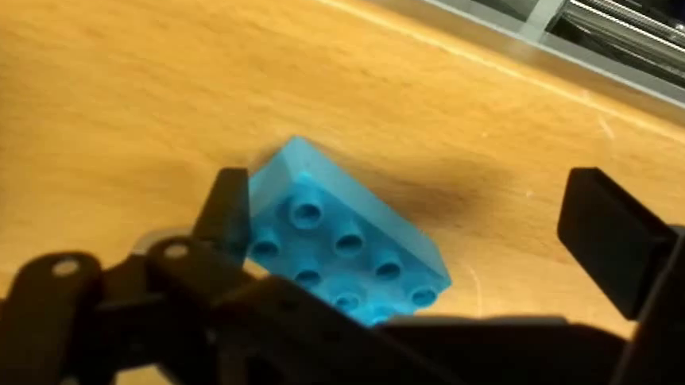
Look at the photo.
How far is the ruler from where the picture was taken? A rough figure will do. There isn't a ruler in this view.
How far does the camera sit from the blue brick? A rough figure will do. The camera is 166 millimetres from the blue brick.
